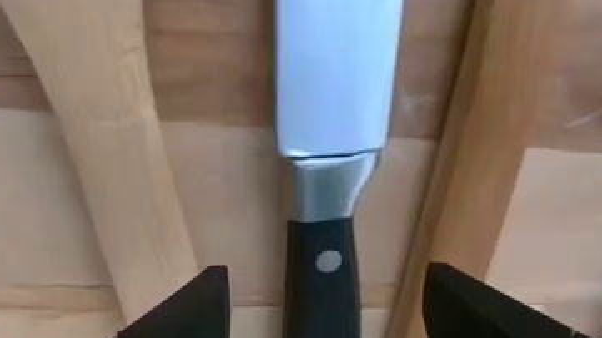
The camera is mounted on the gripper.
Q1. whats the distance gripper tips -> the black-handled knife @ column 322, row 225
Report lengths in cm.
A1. 2.5

